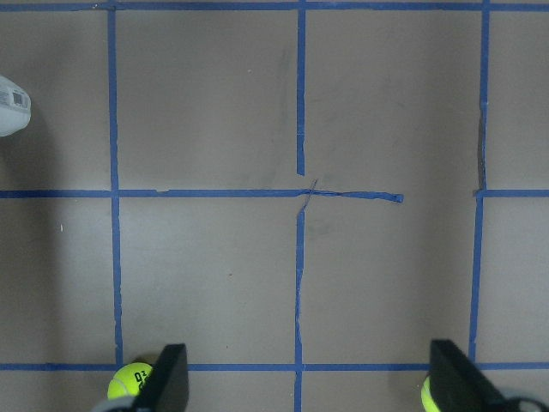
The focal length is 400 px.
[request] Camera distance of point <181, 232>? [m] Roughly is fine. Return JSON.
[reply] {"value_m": 0.53}
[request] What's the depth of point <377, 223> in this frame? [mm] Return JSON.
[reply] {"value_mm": 532}
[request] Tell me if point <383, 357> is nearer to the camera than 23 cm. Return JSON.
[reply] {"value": false}
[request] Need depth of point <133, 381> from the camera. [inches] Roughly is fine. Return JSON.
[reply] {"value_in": 19}
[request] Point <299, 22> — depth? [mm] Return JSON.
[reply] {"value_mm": 508}
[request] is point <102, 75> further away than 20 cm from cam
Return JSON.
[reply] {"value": true}
